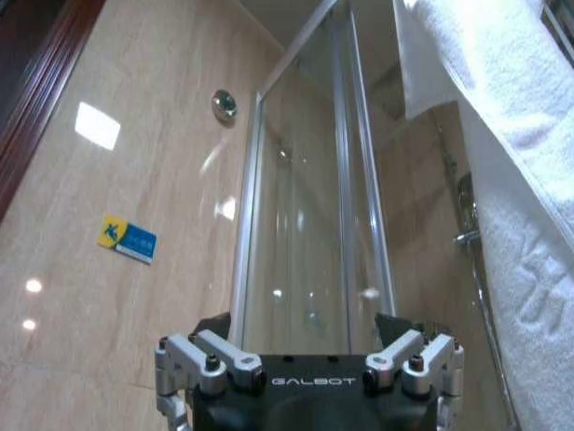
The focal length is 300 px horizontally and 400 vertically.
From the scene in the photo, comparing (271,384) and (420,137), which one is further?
(420,137)

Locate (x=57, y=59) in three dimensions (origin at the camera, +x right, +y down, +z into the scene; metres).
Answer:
(-0.559, -0.284, 0.737)

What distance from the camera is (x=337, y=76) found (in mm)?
801

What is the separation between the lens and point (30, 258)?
59.4cm

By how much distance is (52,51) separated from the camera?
736 millimetres

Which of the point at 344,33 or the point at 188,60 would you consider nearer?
the point at 344,33

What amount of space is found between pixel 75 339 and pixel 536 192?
790 millimetres

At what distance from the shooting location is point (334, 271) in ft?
2.03

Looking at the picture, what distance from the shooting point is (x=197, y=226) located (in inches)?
33.72

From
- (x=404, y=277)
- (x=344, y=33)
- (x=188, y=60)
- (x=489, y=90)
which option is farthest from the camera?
(x=404, y=277)

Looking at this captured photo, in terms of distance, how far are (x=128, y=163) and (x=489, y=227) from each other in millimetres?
792

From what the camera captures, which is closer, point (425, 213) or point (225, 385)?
point (225, 385)

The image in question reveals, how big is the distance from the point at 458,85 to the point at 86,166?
0.79 m

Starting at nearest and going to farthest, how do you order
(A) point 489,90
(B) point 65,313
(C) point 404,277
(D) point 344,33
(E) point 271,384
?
(E) point 271,384, (A) point 489,90, (B) point 65,313, (D) point 344,33, (C) point 404,277

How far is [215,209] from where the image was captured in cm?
91.5

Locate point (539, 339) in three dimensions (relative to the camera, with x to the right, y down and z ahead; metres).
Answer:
(0.292, 0.107, 0.344)

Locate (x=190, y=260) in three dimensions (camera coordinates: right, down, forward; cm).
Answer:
(-25.9, 9.1, 81.2)

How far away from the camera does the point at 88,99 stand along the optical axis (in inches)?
30.22

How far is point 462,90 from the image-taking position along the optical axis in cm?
48.3

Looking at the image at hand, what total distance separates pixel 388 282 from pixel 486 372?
80.0 cm

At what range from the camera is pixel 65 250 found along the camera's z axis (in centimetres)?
63.5

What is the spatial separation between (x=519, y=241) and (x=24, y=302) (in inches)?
32.36

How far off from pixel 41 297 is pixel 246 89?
2.745 ft
